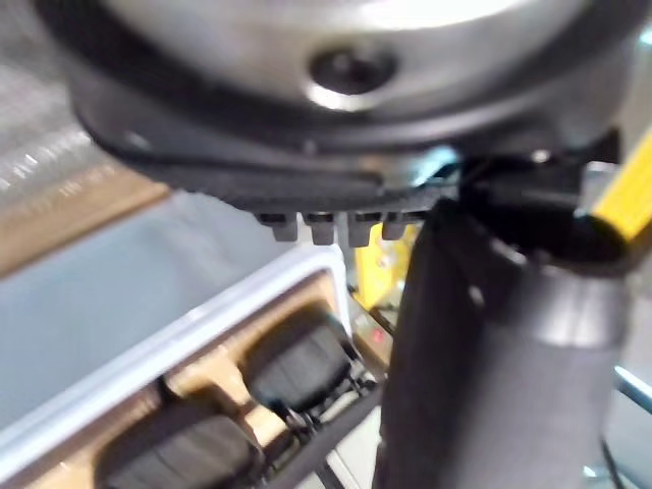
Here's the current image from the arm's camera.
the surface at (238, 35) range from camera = 0.038m
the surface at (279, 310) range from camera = 0.392m
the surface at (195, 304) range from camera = 0.363m
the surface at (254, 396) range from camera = 0.375m
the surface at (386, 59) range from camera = 0.040m
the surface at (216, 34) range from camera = 0.038m
